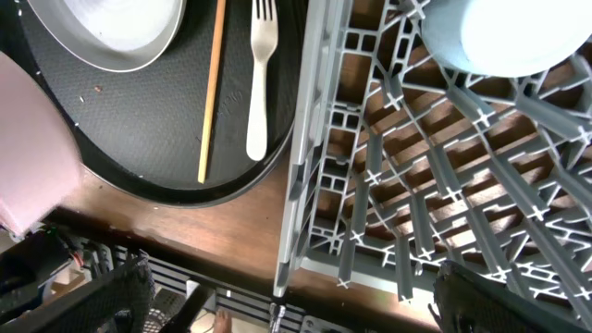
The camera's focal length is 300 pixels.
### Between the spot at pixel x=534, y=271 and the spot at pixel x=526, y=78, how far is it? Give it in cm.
19.0cm

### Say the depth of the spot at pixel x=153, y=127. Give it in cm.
35.3cm

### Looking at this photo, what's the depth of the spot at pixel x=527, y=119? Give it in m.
0.247m

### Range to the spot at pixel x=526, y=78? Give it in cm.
22.6cm

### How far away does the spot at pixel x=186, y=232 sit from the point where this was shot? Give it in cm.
42.1cm

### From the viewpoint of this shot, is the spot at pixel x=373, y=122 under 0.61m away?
Yes

